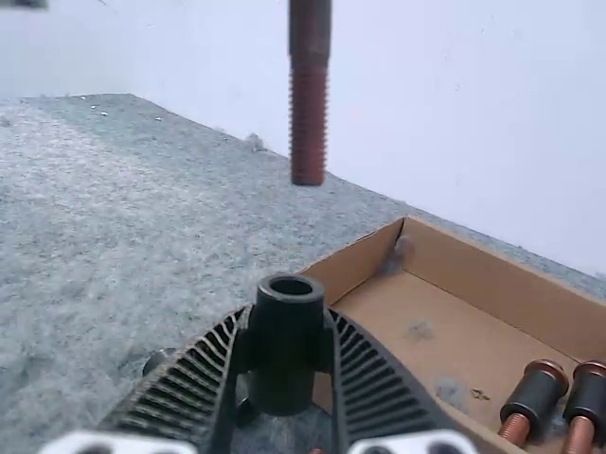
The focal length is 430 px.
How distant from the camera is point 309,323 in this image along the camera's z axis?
11.7cm

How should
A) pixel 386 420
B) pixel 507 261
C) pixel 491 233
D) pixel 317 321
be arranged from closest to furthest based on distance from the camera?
1. pixel 386 420
2. pixel 317 321
3. pixel 507 261
4. pixel 491 233

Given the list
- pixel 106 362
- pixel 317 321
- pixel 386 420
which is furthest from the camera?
pixel 106 362

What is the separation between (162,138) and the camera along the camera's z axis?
0.489 m

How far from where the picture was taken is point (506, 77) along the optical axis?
1.186 feet

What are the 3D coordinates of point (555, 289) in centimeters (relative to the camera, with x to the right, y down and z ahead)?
(14.4, 3.7, 25.3)

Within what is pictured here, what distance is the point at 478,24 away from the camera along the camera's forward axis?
0.361m

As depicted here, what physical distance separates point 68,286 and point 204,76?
0.383 meters

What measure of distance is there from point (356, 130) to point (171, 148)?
7.89 inches

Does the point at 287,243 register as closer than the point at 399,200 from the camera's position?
Yes

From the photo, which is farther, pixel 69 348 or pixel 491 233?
pixel 491 233

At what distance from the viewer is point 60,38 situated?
2.251 ft

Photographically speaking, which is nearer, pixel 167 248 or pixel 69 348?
pixel 69 348

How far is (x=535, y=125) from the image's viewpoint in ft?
1.181

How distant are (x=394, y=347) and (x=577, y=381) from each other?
92mm

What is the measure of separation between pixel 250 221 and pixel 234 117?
241mm

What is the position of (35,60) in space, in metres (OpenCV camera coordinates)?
(-0.482, -0.292, 0.742)

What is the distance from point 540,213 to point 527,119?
0.083m

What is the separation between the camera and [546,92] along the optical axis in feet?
1.145

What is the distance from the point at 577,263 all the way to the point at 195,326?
0.330 metres

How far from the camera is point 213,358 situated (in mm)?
100

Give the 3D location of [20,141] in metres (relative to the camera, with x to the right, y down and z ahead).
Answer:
(-0.275, -0.081, 0.402)

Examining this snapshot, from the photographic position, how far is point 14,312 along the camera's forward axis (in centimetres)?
20.8
